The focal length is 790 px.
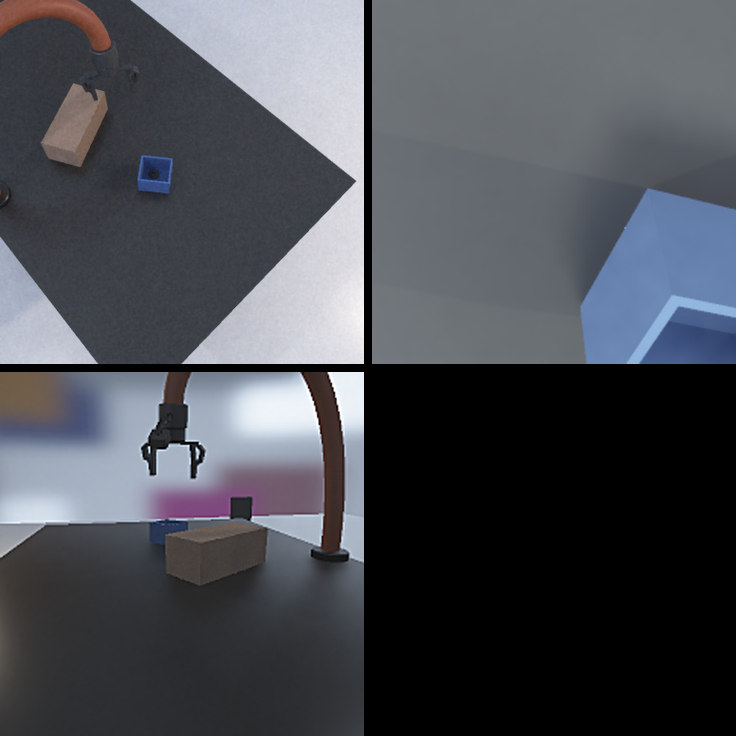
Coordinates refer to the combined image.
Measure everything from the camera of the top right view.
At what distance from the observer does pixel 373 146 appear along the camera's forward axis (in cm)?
33.0

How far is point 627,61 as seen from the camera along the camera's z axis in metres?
0.311

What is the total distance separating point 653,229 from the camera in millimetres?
339

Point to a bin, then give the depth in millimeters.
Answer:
(708, 348), 406 millimeters

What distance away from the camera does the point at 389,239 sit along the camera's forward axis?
0.365 m

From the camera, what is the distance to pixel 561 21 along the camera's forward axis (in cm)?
29.7

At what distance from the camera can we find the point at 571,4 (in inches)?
11.53
